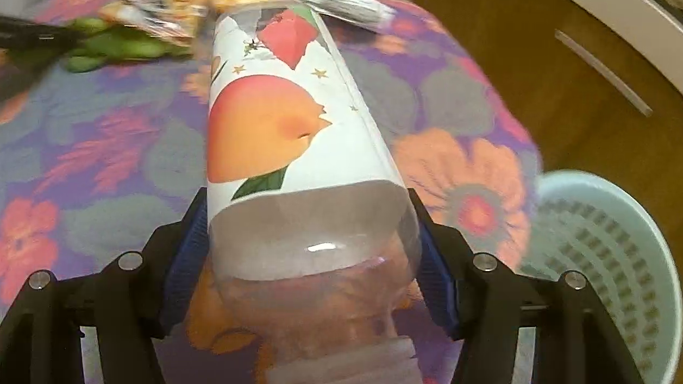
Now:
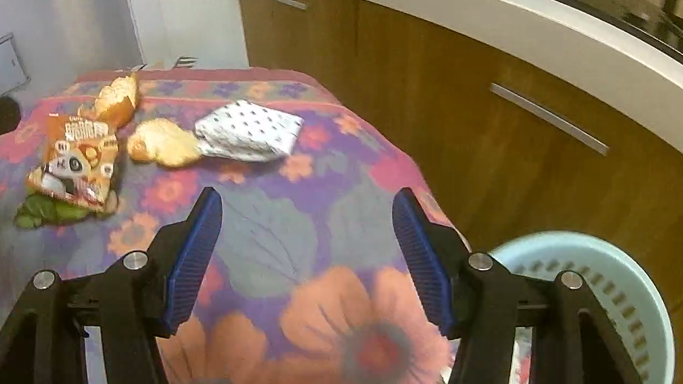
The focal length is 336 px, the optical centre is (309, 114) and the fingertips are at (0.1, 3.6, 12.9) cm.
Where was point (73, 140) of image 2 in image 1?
out of view
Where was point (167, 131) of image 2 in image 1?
out of view
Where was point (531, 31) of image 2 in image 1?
out of view
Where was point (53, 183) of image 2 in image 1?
[132, 14]
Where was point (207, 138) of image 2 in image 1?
[308, 1]
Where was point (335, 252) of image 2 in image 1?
[432, 117]
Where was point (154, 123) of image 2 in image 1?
out of view
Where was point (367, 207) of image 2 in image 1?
[459, 88]
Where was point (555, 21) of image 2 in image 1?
out of view
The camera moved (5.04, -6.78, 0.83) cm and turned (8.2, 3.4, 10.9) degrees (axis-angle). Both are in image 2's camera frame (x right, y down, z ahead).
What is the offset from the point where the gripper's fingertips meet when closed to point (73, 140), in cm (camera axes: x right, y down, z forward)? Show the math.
Match in image 1: out of view, so can't triangulate
Depth ≈ 23.3 cm
Right of the camera ≈ -20.1 cm
Down from the camera ≈ 2.3 cm
From the fingertips = (right, down, depth) − fingertips = (-20.1, 2.3, 23.3) − (0.1, 3.6, 12.9) = (-20.2, -1.3, 10.4) cm
Between the fingers? no
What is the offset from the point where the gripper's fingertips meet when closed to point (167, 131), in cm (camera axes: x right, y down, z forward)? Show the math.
Match in image 1: out of view, so can't triangulate
Depth ≈ 27.8 cm
Right of the camera ≈ -12.7 cm
Down from the camera ≈ 1.5 cm
From the fingertips = (right, down, depth) − fingertips = (-12.7, 1.5, 27.8) − (0.1, 3.6, 12.9) = (-12.8, -2.1, 14.9) cm
Between the fingers? no
